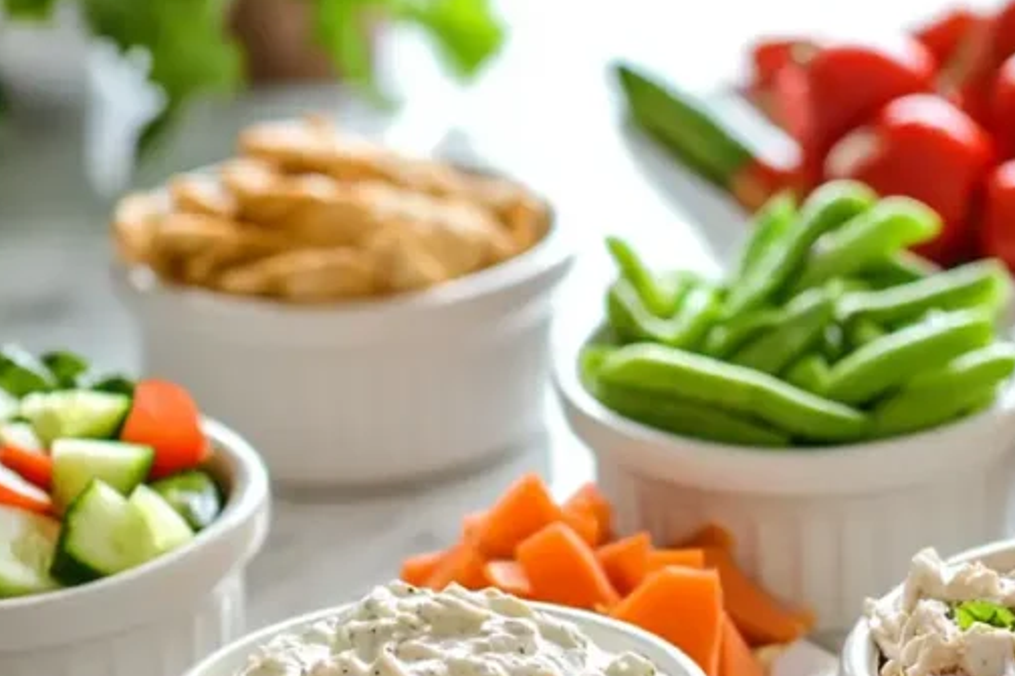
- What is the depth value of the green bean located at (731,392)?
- approx. 0.856m
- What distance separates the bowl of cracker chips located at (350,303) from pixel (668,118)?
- approx. 0.144m
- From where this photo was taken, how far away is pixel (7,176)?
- approx. 1.168m
